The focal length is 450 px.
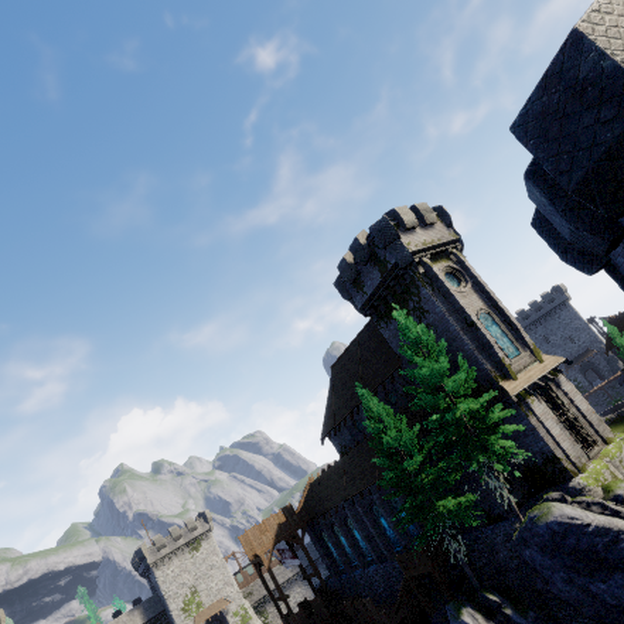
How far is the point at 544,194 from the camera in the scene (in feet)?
25.0

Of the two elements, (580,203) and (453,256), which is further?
(453,256)

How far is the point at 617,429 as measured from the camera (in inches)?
2036

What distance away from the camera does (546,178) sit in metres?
7.60

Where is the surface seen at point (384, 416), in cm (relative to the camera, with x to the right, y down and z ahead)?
(439, 635, 2681)

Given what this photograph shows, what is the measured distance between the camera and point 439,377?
2327 cm

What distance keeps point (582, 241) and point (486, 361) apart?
857 inches

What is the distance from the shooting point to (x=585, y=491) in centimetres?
2415

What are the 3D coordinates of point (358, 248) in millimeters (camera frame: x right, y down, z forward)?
(3422, -4485, 32721)

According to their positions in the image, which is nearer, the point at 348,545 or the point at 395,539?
the point at 395,539

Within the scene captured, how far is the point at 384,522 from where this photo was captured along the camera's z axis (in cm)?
3581

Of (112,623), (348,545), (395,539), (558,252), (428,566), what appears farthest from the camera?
(112,623)

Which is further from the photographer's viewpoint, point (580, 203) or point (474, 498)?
point (474, 498)

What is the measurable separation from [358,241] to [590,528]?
2168 cm

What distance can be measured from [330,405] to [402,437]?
18692 millimetres

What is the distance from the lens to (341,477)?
40132 mm

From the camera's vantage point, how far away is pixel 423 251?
104ft

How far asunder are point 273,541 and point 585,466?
2758 cm

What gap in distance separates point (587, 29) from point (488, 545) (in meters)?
29.1

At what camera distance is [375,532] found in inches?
1432

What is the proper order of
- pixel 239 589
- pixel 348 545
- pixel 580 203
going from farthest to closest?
pixel 239 589 > pixel 348 545 > pixel 580 203

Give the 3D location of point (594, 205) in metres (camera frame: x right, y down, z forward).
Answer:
(3.54, -1.31, 5.65)

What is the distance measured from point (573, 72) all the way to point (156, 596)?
78.9m
